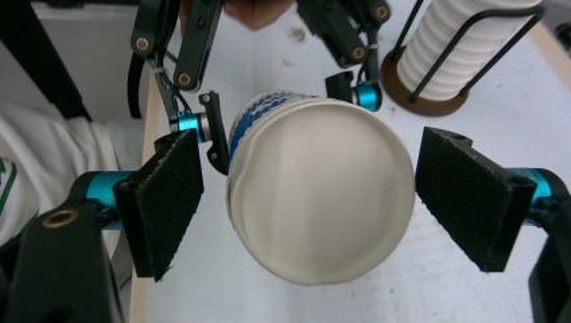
**gripper aperture needed for the blue-banded paper cup at (319, 194), in metres?**
About 0.063 m

**How far is the blue-banded paper cup at (319, 194) from where the picture was taken, in metres?**
About 0.098 m

